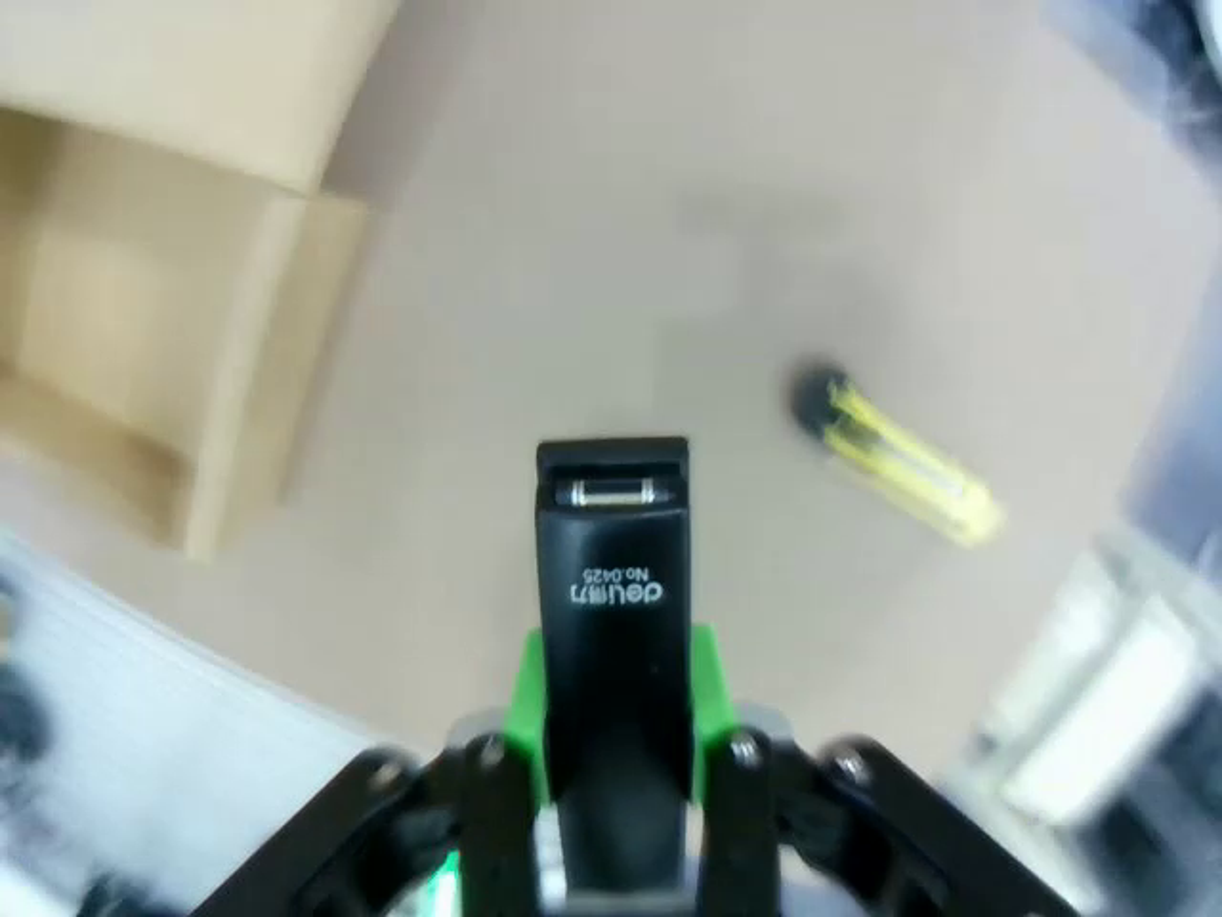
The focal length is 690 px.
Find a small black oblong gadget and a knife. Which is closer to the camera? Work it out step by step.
Small black oblong gadget: pixel (613, 614), depth ≈ 11.7 cm
Knife: pixel (898, 453), depth ≈ 36.4 cm
Comparison: 11.7 < 36.4
Answer: small black oblong gadget
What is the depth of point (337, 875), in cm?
8.0
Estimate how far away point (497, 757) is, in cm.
10.3
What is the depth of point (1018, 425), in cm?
37.1
